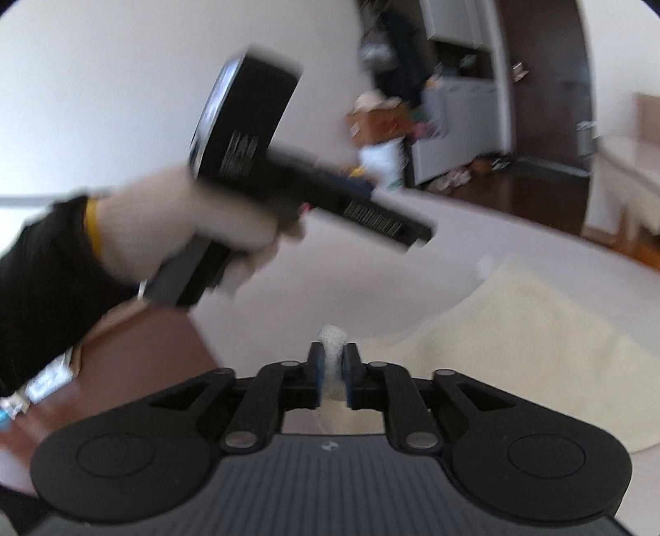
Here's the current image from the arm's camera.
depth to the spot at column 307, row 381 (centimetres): 9.7
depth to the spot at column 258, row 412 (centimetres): 6.7
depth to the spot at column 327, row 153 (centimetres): 195.0
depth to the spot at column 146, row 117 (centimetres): 123.2
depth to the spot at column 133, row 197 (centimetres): 15.3
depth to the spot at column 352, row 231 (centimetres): 40.8
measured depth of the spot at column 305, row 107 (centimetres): 174.2
